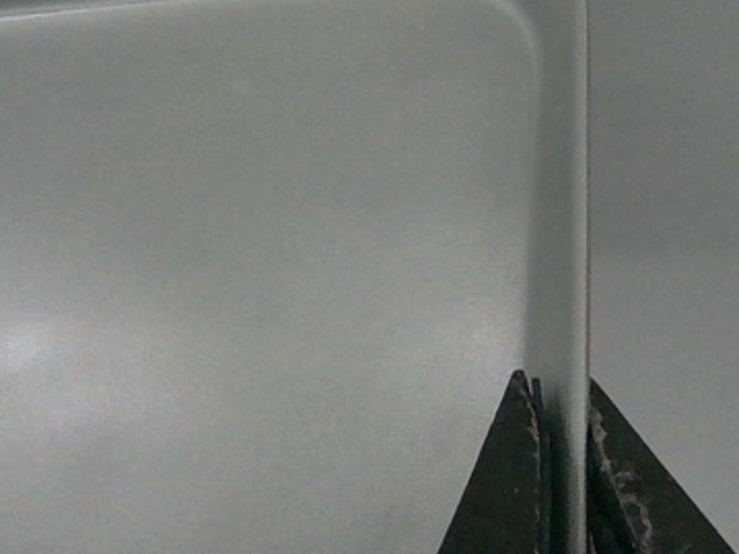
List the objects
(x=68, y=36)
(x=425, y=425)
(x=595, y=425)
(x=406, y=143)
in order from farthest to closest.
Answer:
(x=68, y=36)
(x=406, y=143)
(x=425, y=425)
(x=595, y=425)

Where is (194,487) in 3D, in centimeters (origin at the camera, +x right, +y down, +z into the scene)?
(-2.2, 2.7, 11.2)

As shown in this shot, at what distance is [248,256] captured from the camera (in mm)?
126

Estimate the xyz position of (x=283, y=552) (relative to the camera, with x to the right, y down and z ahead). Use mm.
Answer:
(-10, 34, 106)

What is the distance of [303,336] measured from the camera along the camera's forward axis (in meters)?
0.12

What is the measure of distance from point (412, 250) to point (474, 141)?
2.0cm

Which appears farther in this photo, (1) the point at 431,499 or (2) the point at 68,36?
(2) the point at 68,36

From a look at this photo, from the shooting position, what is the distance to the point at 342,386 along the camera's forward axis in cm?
11.2

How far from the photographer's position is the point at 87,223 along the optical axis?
0.14 m

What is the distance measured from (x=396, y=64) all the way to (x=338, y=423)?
5.8cm

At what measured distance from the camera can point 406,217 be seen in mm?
121

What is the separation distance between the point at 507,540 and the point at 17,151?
0.364ft

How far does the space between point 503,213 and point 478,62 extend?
0.087ft

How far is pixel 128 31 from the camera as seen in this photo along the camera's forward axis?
0.494ft

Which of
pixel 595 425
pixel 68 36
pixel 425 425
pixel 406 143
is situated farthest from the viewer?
pixel 68 36

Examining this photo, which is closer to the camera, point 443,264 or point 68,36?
point 443,264

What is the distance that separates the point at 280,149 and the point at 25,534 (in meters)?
0.06

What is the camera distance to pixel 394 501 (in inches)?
4.09

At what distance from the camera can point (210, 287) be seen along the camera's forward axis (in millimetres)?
125

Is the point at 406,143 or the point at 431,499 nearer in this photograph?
the point at 431,499

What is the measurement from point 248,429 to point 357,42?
6.4cm

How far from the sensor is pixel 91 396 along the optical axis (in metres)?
0.12

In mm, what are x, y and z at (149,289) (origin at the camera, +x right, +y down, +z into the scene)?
(-32, 2, 127)
